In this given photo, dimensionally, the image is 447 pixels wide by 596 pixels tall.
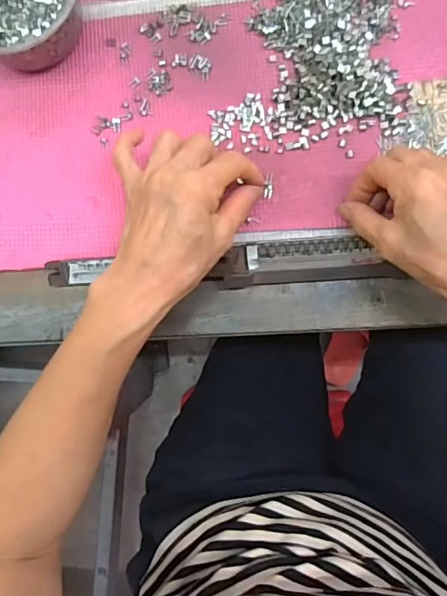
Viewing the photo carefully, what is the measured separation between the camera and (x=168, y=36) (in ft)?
1.241

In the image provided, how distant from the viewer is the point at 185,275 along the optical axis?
0.976ft

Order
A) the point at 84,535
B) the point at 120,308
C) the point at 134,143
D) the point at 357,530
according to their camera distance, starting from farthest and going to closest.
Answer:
1. the point at 84,535
2. the point at 357,530
3. the point at 134,143
4. the point at 120,308

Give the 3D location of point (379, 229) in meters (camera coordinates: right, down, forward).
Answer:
(0.106, -0.047, 0.311)

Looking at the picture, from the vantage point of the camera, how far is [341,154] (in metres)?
0.363

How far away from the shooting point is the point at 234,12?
1.235 ft

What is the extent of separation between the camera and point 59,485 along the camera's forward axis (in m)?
0.310

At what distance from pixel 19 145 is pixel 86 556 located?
2.536 ft

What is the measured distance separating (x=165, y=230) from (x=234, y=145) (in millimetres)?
123

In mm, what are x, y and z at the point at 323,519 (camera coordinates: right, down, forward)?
(88, 192, 426)

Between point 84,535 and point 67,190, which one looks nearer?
point 67,190

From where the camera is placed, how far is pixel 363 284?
369 millimetres

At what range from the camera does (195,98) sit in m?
0.376

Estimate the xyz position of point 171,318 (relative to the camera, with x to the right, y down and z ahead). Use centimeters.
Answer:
(-4.2, 1.5, 37.8)

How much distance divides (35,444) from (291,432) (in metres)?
0.312

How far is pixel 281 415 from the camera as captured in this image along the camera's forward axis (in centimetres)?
54.2

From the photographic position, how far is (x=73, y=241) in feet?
1.225

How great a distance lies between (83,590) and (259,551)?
64.3 centimetres

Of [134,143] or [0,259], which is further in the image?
[0,259]

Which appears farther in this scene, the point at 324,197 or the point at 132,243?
the point at 324,197

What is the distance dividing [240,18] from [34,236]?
25.4 cm

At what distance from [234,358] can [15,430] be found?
0.301 metres

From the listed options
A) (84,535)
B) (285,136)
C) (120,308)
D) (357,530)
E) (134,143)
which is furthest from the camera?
(84,535)
